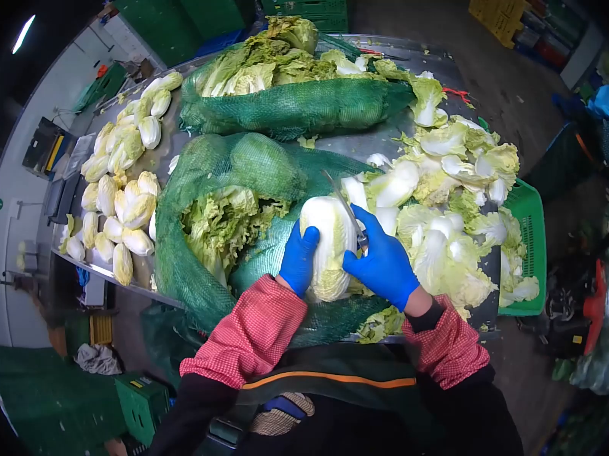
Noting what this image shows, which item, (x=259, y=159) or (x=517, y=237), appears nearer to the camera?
(x=259, y=159)

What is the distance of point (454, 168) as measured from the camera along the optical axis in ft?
1.67

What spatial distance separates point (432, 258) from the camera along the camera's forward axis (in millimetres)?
410

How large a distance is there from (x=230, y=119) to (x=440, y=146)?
1.919 feet

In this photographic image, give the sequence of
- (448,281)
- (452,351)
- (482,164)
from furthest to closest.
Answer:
1. (482,164)
2. (448,281)
3. (452,351)

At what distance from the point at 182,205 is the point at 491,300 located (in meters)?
0.81

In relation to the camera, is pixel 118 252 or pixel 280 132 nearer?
pixel 280 132

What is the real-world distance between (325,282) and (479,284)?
0.40 meters

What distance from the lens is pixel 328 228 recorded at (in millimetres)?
315

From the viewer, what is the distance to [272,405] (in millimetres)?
196

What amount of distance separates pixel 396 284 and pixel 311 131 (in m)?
0.49

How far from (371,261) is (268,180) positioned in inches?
12.73

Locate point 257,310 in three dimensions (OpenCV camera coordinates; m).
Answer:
(-0.072, 0.124, 0.331)

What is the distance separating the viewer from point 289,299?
0.34 meters

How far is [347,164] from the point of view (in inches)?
22.79

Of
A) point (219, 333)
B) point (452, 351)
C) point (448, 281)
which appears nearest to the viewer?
point (452, 351)

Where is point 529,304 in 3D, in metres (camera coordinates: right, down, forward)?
(0.867, 0.284, 0.541)

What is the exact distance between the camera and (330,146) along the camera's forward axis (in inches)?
24.44

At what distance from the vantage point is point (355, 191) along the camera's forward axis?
1.699ft

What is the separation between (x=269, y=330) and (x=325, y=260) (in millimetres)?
140

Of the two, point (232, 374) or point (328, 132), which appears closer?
point (232, 374)

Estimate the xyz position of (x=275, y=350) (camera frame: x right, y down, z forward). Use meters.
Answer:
(-0.049, 0.202, 0.343)

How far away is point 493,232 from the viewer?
45.7 cm
